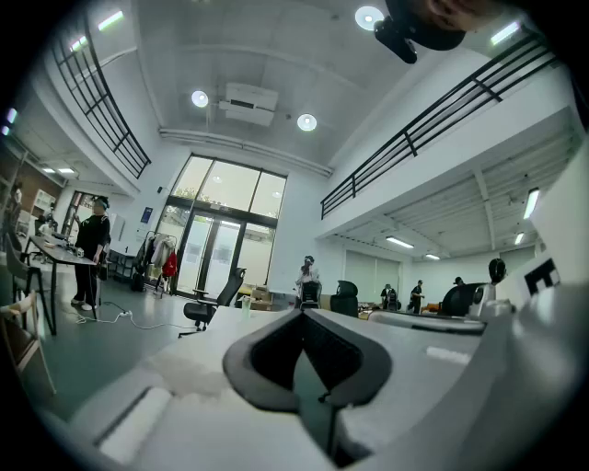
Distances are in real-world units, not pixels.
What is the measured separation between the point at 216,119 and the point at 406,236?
7040mm

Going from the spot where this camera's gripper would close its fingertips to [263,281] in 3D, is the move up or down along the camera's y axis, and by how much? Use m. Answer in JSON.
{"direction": "down", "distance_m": 1.151}

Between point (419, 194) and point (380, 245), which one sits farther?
point (380, 245)

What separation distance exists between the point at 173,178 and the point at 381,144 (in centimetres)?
566.2

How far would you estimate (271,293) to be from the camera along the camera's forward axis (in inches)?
124.46

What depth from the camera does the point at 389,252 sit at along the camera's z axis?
5.00 metres

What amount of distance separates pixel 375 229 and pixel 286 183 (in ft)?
9.72

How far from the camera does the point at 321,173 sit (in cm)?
445.3

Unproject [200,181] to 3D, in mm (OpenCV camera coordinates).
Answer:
(-3071, -1776, 3675)

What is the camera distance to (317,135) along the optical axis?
151.95 inches

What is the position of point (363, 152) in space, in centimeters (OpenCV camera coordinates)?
(164.4, -213.9, 294.9)

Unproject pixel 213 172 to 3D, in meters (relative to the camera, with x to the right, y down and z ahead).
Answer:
(-2.720, -2.131, 3.871)

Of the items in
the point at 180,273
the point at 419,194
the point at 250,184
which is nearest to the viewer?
the point at 419,194

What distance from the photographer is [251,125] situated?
3.73m

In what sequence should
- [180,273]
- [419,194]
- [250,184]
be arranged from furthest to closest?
[250,184] → [180,273] → [419,194]

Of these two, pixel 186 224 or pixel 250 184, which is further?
pixel 250 184

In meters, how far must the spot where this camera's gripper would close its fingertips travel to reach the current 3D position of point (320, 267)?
4.00

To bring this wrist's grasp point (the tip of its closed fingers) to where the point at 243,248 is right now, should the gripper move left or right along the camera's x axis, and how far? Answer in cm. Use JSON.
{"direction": "left", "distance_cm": 153.3}

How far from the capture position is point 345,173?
11.732 ft

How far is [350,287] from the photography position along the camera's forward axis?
4.236 ft

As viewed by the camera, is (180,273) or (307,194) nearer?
(180,273)

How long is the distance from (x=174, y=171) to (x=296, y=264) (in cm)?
468.8

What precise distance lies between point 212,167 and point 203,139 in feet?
3.19

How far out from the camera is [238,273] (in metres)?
1.94

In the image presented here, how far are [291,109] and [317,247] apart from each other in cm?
417.4

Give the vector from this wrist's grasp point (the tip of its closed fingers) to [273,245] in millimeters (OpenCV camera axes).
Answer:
(-669, 146, 3674)

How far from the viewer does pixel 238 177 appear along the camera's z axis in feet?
13.46
